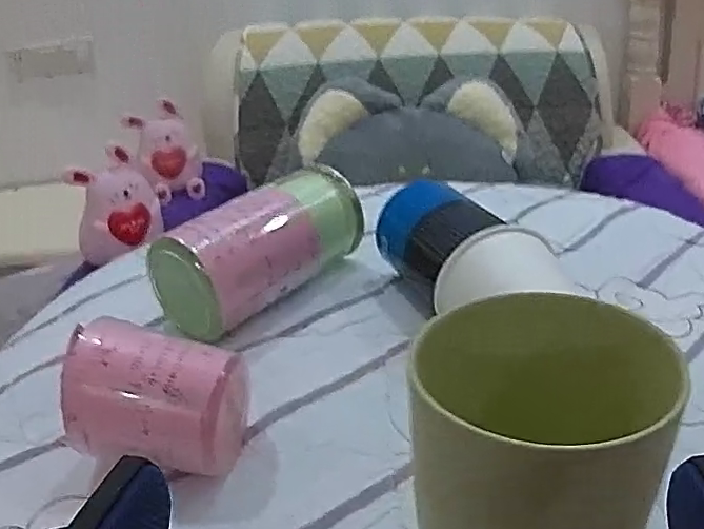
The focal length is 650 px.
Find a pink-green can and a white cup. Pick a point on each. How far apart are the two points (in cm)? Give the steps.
Pink-green can: pixel (250, 262), depth ≈ 35.5 cm
White cup: pixel (498, 273), depth ≈ 31.8 cm
Offset across the image ≈ 13.2 cm
Depth offset = 35.5 - 31.8 = 3.7 cm
Distance = sqrt(offset across the image^2 + depth offset^2) = sqrt(13.2^2 + 3.7^2) = 13.7 cm
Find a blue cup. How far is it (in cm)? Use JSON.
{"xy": [429, 241], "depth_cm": 36.5}
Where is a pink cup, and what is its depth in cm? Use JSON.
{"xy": [156, 394], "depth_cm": 24.1}
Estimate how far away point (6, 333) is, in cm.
88.9
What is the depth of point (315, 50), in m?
1.133
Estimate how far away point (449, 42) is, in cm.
114.4
